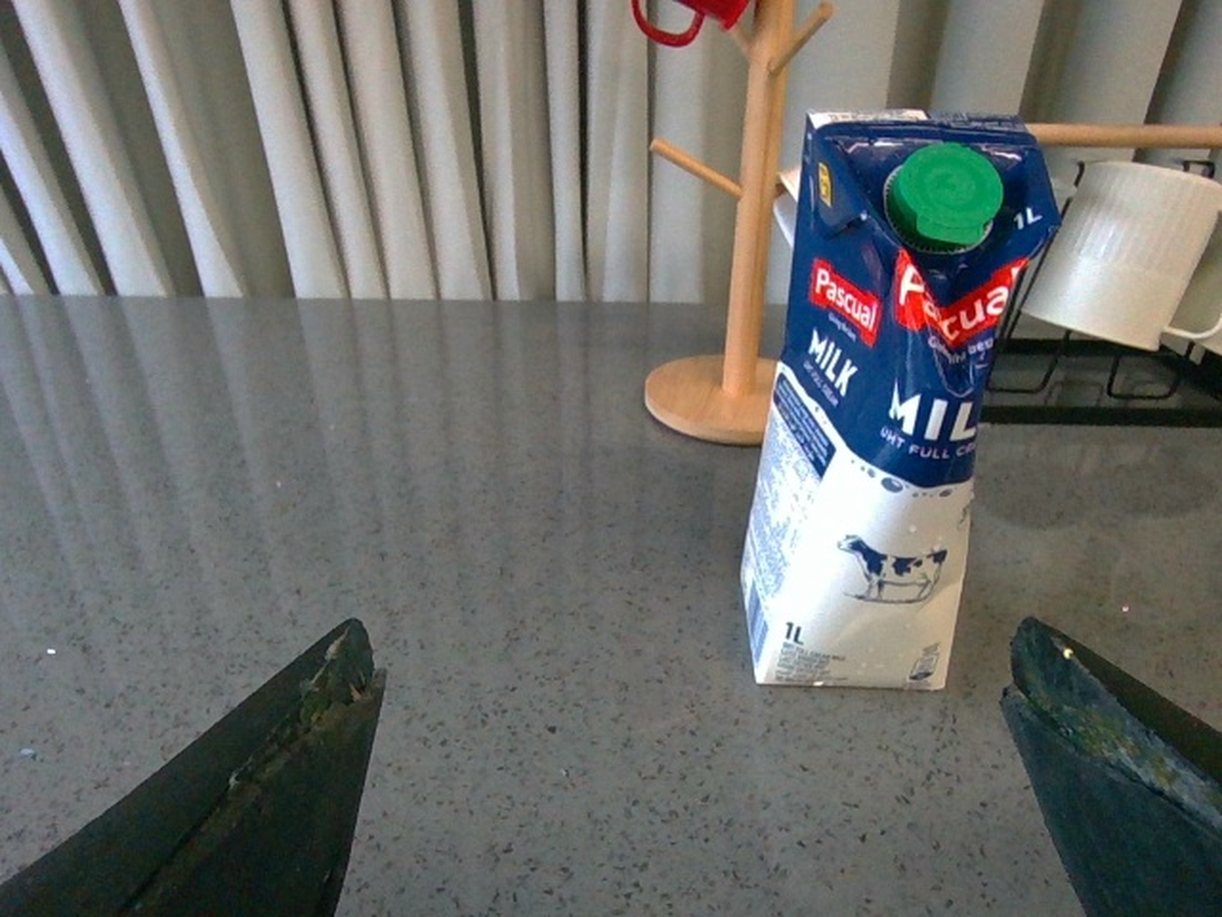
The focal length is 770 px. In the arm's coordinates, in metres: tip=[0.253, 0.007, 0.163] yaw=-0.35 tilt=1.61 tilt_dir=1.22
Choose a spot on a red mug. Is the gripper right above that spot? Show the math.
Red mug: at (659, 37)
Spot straight below the gripper: below the picture
Offset right in the picture: about 0.018 m
Offset up in the picture: about 0.409 m
Picture right, in the arm's axes = (cos(yaw), sin(yaw)) = (cos(-0.35), sin(-0.35)) = (0.939, -0.343)
Picture up, in the arm's axes = (-sin(yaw), cos(yaw)) = (0.343, 0.939)
Move = offset right * picture right + offset up * picture up = 0.018 * (0.939, -0.343) + 0.409 * (0.343, 0.939) = (0.157, 0.378) m
Goal = tip + move = (0.253, 0.007) + (0.157, 0.378) = (0.410, 0.385) m
Length of the move = sqrt(0.157^2 + 0.378^2) = 0.409 m
Lined up (within 0.02 m)? 0.409 >= 0.02, so no
